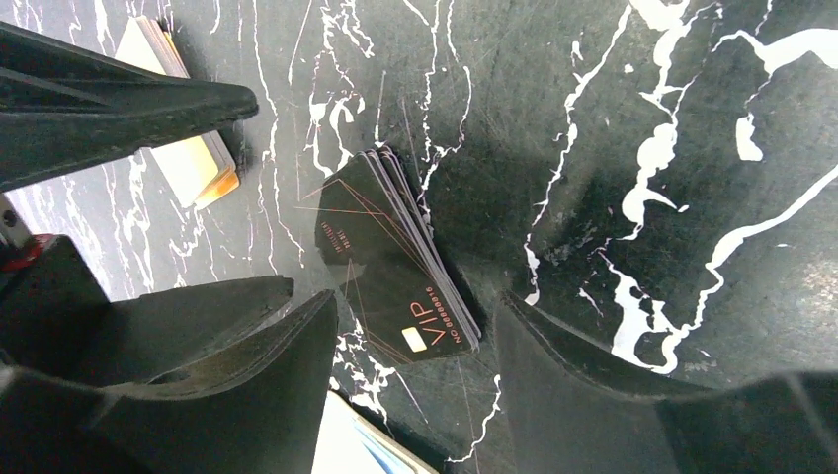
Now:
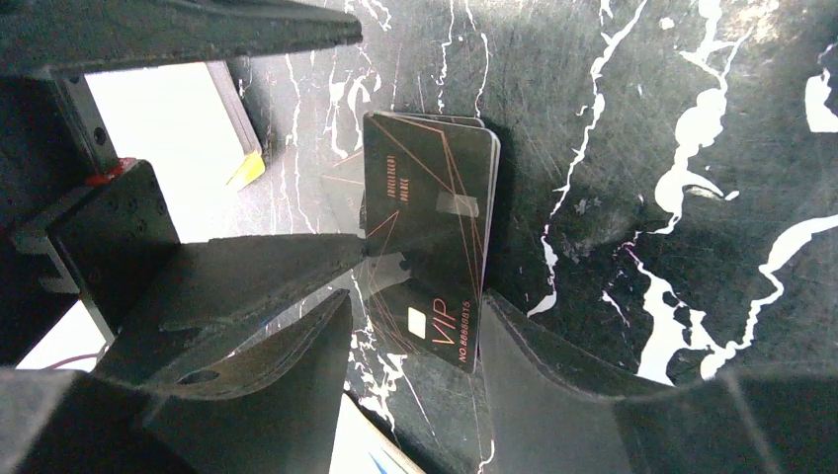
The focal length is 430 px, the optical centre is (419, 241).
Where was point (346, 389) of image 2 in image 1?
[335, 388]
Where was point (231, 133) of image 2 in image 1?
[203, 150]
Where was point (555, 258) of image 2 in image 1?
[537, 261]
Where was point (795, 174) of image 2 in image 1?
[730, 192]
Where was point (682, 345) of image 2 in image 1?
[646, 329]
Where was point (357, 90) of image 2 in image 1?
[339, 111]
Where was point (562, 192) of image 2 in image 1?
[542, 205]
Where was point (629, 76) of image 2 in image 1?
[598, 110]
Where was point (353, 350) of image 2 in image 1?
[341, 351]
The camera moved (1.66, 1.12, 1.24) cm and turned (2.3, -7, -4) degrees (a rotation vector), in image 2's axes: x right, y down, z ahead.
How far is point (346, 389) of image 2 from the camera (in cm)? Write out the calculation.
Match in image 1: (335, 388)
Lens distortion: small
Without the rotation = (335, 388) rotated by (-2.3, 7, 4) degrees = (377, 400)
Shift in x = 377 - 346 = 31 px
Pixels from centre = 377 - 419 = -42 px
Depth = (focal length * move right - pixels from centre * move ahead) / shift = (430 * 1.66 - (-42) * 1.24) / 31 = (713.8 - (-52.08)) / 31 = 765.88 / 31 = 24.7 cm
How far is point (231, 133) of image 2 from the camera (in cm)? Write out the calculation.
Match in image 1: (203, 150)
Lens distortion: small
Without the rotation = (203, 150) rotated by (-2.3, 7, 4) degrees = (272, 160)
Shift in x = 272 - 231 = 41 px
Pixels from centre = 272 - 419 = -147 px
Depth = (focal length * move right - pixels from centre * move ahead) / shift = (430 * 1.66 - (-147) * 1.24) / 41 = (713.8 - (-182.28)) / 41 = 896.08 / 41 = 21.9 cm
